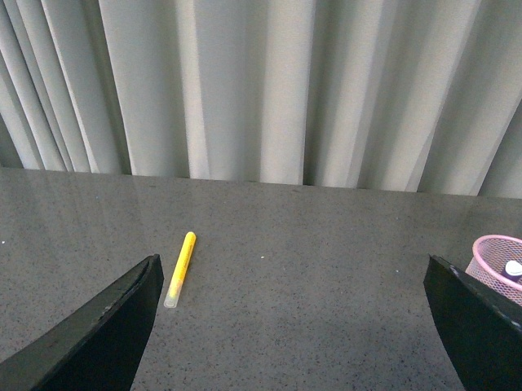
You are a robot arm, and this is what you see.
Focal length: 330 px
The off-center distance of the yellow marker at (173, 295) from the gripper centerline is five inches left.
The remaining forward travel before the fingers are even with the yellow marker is eight inches.
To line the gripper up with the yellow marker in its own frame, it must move nine inches down.
